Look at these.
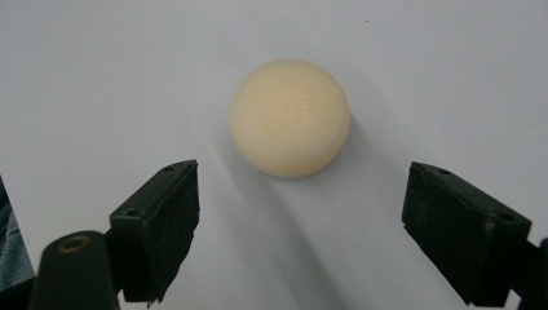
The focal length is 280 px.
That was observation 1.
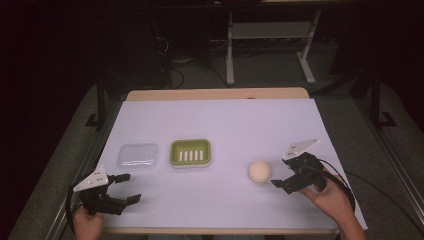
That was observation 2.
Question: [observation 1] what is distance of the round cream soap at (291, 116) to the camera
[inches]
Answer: It's 5.7 in away.

